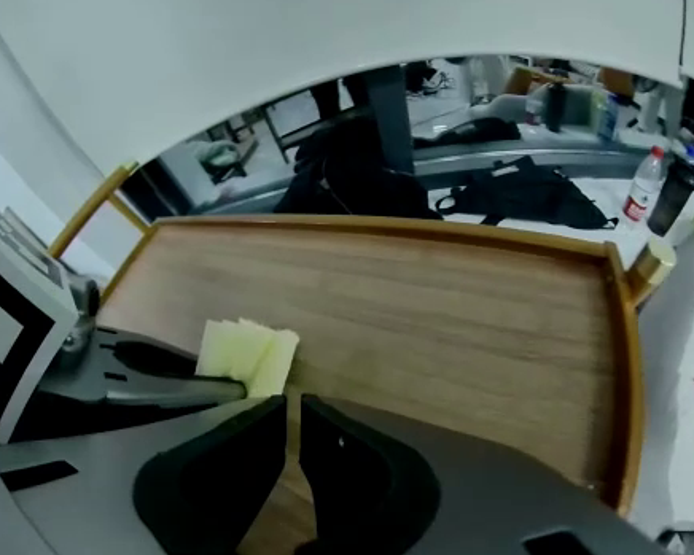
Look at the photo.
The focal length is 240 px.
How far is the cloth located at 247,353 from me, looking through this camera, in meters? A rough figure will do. 0.15
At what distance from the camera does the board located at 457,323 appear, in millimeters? 160
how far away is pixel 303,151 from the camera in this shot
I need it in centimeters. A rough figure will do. 82
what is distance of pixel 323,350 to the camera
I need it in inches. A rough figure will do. 7
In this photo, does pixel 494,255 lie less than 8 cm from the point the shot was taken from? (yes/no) no
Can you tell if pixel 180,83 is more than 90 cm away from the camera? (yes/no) no
